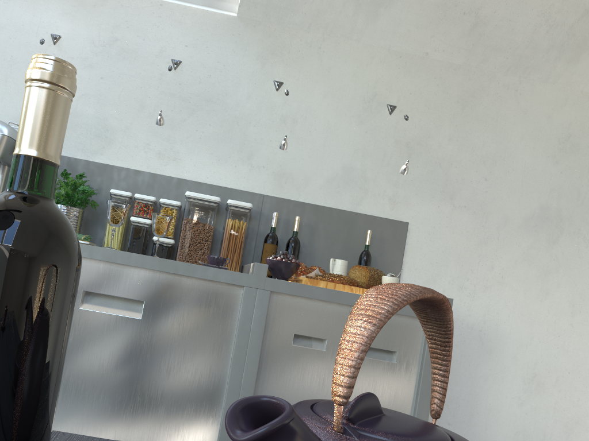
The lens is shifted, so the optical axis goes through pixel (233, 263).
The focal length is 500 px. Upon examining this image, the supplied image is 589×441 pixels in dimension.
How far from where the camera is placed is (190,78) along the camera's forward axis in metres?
2.55

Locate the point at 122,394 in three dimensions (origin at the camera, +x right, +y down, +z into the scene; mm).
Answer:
(-430, 508, 1949)

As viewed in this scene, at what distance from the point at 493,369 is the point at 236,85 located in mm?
1981

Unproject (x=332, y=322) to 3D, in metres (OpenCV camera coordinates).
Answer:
(0.40, 0.24, 2.02)

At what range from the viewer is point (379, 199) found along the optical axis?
2610mm

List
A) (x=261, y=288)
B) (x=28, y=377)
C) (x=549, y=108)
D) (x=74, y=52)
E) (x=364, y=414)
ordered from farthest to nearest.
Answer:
(x=549, y=108) → (x=74, y=52) → (x=261, y=288) → (x=28, y=377) → (x=364, y=414)

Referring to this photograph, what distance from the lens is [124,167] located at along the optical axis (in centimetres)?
250

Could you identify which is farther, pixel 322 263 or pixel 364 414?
pixel 322 263

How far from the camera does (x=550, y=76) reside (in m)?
2.67

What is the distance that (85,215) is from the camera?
248 centimetres

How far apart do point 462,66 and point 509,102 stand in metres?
0.32

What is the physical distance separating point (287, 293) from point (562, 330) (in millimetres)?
1693

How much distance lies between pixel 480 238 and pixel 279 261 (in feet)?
4.22

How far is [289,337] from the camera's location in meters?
2.00

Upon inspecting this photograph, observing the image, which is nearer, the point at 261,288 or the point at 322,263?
the point at 261,288

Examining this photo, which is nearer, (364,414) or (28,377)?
(364,414)

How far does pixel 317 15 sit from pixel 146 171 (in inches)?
46.5

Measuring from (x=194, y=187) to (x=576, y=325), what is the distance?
2138 millimetres

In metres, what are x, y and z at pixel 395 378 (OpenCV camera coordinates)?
(0.65, 0.46, 2.03)

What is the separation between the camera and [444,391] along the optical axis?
1.27 feet

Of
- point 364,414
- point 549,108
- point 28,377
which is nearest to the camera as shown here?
point 364,414

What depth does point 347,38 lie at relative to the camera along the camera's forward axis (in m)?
2.61

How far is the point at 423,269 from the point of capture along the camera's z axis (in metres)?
2.62
